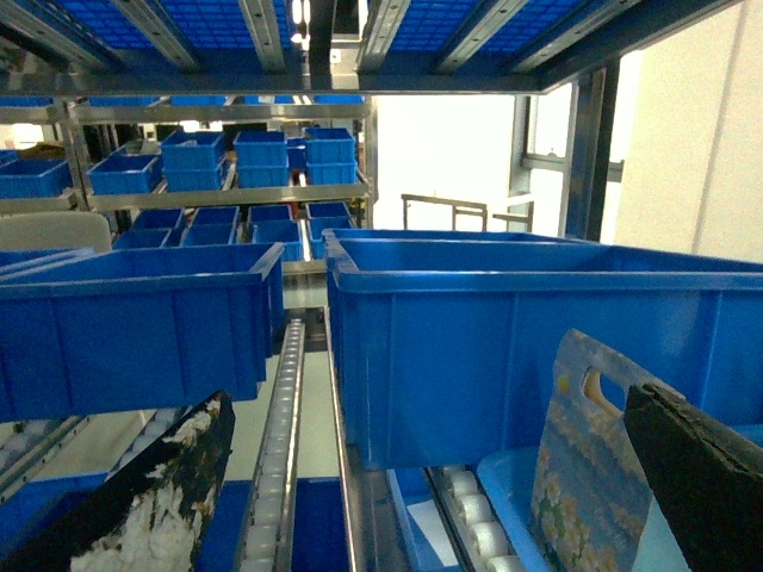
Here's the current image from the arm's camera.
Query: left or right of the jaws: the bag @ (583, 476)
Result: right
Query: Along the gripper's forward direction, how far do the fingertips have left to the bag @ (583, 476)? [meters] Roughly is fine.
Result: 0.11 m
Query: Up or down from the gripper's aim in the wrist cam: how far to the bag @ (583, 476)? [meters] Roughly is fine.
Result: 0.17 m down
